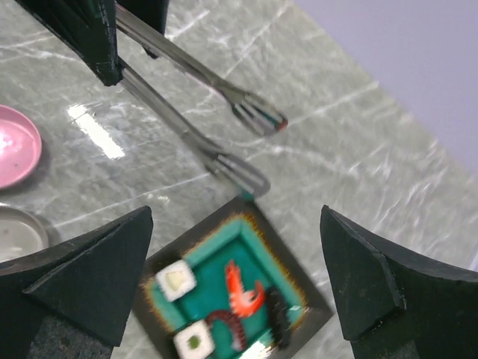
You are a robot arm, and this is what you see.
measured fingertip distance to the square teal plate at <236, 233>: 27.0 cm
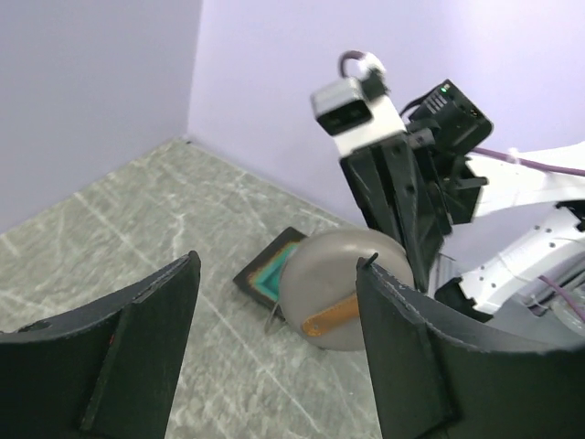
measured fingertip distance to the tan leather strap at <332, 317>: 13.0 cm
